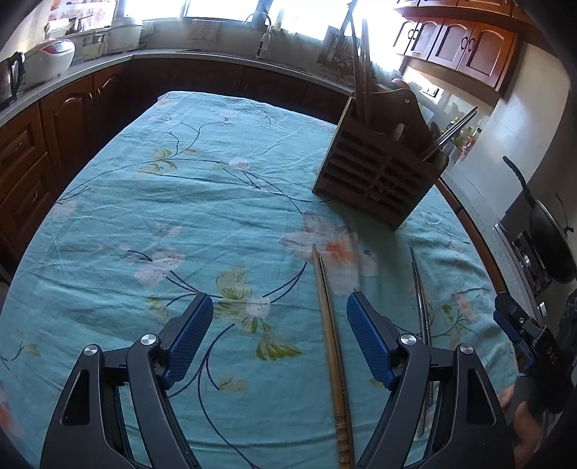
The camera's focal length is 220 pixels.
The surface at (334, 86) sits 100.8cm from the camera.
The range from the camera to the surface at (179, 79) is 92.8cm.
The distance between the lens and the surface at (231, 213) is 22.6cm.
Between the surface at (200, 252) and the surface at (358, 209), the one lying at greater depth is the surface at (358, 209).
Measured point to point, the surface at (334, 86) and the surface at (130, 140) are 115.0cm apart.
The surface at (123, 353) is at a depth of 6.3cm.
The scene depth at the surface at (130, 140) is 26.1cm.
